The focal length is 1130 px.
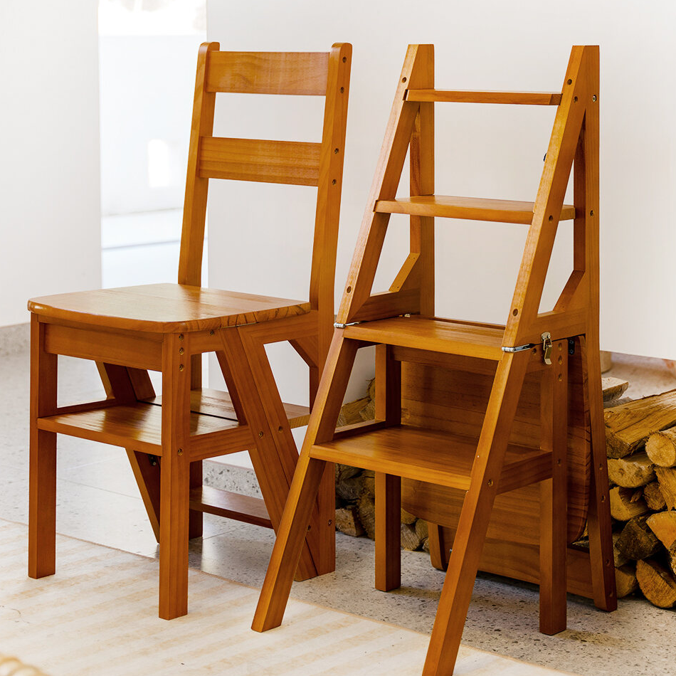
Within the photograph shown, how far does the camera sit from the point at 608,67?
225 cm

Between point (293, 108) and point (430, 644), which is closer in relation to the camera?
point (430, 644)

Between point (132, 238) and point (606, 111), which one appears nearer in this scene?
point (606, 111)

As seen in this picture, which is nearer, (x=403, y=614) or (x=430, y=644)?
(x=430, y=644)

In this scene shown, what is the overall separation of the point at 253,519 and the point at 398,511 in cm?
33

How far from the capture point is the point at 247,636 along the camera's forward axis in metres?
2.03

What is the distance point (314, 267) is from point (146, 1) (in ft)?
26.5

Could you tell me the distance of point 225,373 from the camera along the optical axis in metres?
2.17

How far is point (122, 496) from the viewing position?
2969 millimetres

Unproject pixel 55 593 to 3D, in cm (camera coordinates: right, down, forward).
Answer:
(-56, 51, 223)

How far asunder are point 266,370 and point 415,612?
0.55 m

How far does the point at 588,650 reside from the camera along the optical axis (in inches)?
79.2

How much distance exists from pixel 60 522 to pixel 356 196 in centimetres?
106

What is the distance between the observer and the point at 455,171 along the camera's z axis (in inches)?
99.0

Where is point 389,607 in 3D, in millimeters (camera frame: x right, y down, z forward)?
(101, 529, 2214)

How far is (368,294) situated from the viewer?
2.10m

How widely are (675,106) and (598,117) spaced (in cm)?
28

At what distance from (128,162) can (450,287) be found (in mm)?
7558

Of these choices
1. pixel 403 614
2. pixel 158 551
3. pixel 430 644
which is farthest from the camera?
pixel 158 551

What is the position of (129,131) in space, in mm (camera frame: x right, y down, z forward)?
(-1807, -1788, 9816)

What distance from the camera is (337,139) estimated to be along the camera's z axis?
7.43 feet

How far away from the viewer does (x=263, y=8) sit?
277cm

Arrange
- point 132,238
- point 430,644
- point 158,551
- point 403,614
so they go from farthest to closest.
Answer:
point 132,238 > point 158,551 > point 403,614 > point 430,644
